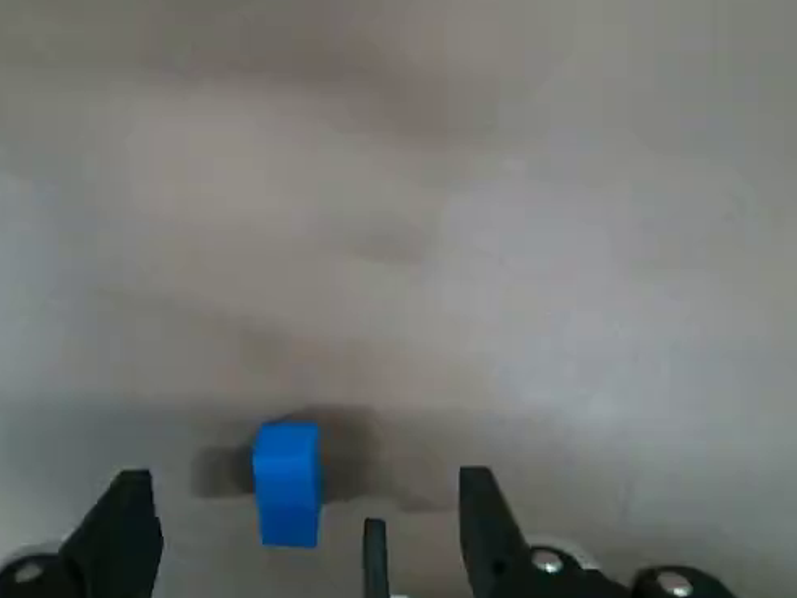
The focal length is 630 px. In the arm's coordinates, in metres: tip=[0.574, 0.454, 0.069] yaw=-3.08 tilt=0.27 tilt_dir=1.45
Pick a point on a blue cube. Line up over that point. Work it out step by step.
Blue cube: at (287, 472)
Going straight down, the gripper lands at: (329, 356)
Gap right in the picture ≈ -0.012 m
Gap up in the picture ≈ -0.027 m
Picture right, in the arm's axes = (cos(yaw), sin(yaw)) = (cos(-3.08), sin(-3.08)) = (-0.998, -0.062)
Picture up, in the arm's axes = (-sin(yaw), cos(yaw)) = (0.062, -0.998)
Move = gap right · picture right + gap up · picture up = -0.012 · (-0.998, -0.062) + (-0.027) · (0.062, -0.998) = (0.010, 0.028) m
New position = tip + move = (0.574, 0.454) + (0.010, 0.028) = (0.584, 0.482) m
Distance to move = √(0.010² + 0.028²) = 0.030 m
Lined up before the move (within 0.02 m)? 0.030 ≥ 0.02, so no
